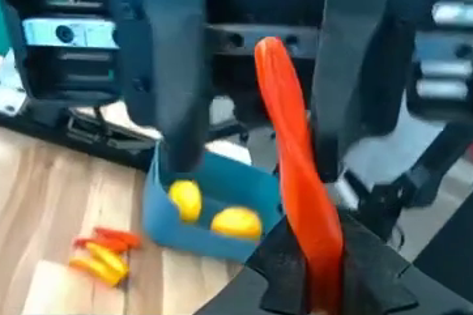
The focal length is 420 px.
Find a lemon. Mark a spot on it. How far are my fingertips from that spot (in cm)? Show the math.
Where the fingertips would meet: pixel (317, 234), depth ≈ 11.0 cm
Lemon: pixel (237, 222), depth ≈ 56.5 cm
Forward = object depth - fingertip depth = 56.5 - 11.0 = 45.5 cm
Right of the fingertips ≈ -6.5 cm
Down from the fingertips ≈ 6.4 cm
Total distance = sqrt(forward^2 + right^2 + down^2) = sqrt(45.5^2 + (-6.5)^2 + 6.4^2) = 46.4 cm
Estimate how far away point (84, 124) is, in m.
0.61
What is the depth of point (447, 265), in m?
2.18
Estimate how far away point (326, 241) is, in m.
0.08
